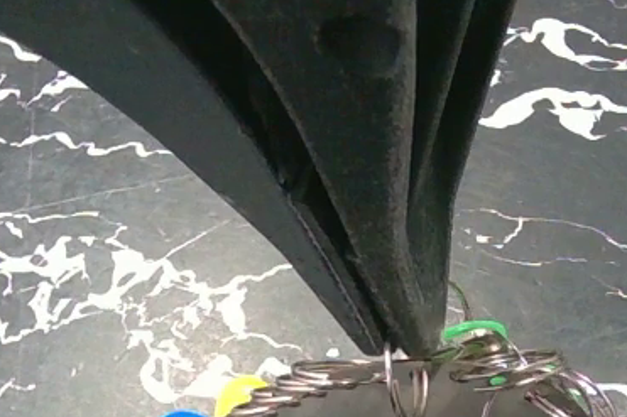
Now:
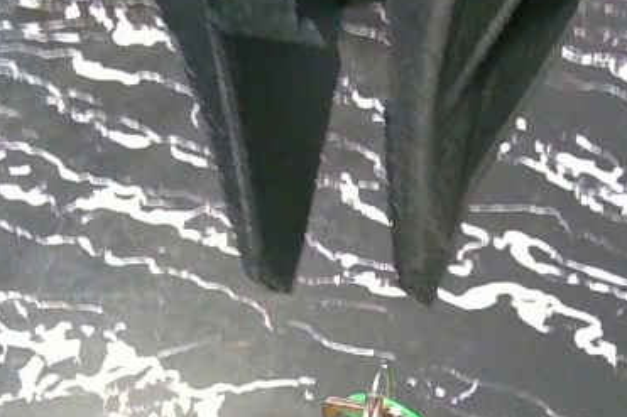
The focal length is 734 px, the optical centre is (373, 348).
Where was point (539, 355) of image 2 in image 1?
[593, 171]
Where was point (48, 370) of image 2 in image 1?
[58, 294]
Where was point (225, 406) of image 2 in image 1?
[249, 299]
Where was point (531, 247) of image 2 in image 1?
[568, 31]
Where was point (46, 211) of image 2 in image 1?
[12, 106]
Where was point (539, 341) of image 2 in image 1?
[591, 153]
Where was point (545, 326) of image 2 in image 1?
[595, 133]
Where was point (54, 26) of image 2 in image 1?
out of view
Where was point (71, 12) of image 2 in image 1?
out of view
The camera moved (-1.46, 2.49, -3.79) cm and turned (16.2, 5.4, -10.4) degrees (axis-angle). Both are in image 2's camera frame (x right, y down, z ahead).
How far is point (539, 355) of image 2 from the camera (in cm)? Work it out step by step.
Match in image 1: (593, 171)
Lens distortion: small
Without the rotation = (593, 171) rotated by (-16.2, -5.4, 10.4) degrees = (524, 417)
Disparity in y = 417 - 355 = 62 px
Pixels from centre = 417 - 348 = 69 px
Depth = (focal length * move down - pixels from centre * move ahead) / disparity = (734 * 2.49 - 69 * (-3.79)) / 62 = (1827.66 - (-261.51)) / 62 = 2089.17 / 62 = 33.7 cm
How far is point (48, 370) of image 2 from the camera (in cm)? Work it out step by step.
Match in image 1: (58, 294)
Lens distortion: small
Without the rotation = (58, 294) rotated by (-16.2, -5.4, 10.4) degrees = (-34, 439)
Disparity in x = -34 - 48 = -82 px
Pixels from centre = -34 - 373 = -407 px
Depth = (focal length * move right - pixels from centre * move ahead) / disparity = (734 * (-1.46) - (-407) * (-3.79)) / (-82) = (-1071.64 - 1542.53) / (-82) = -2614.17 / (-82) = 31.9 cm
